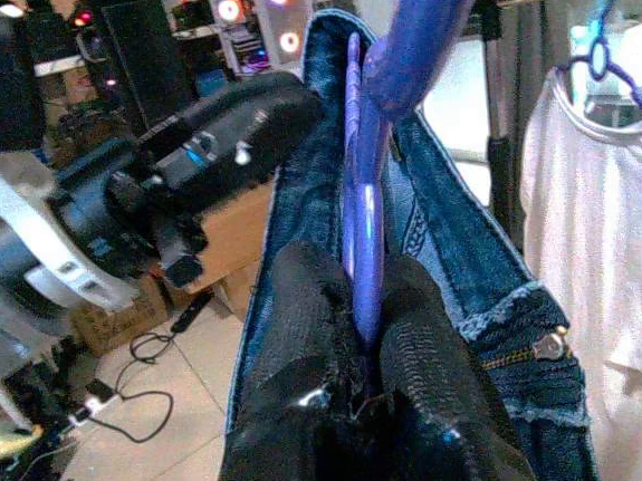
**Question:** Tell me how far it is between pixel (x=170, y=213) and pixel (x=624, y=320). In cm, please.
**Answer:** about 50.0 cm

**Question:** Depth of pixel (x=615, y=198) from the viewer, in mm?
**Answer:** about 476 mm

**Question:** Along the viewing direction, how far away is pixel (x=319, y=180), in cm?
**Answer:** about 19.5 cm

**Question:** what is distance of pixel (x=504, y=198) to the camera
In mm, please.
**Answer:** about 613 mm

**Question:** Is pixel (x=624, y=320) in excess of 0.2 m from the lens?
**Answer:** yes

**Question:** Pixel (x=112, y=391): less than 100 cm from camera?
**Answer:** no

